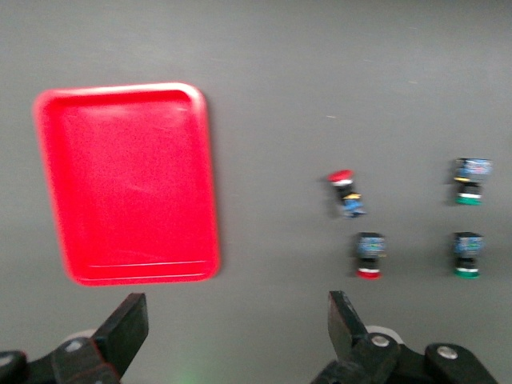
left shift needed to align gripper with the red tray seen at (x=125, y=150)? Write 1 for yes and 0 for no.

1

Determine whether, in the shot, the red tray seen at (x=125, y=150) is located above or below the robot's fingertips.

above

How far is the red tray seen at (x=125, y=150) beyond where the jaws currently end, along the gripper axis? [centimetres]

36.9 cm

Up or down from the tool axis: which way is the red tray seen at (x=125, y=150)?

up

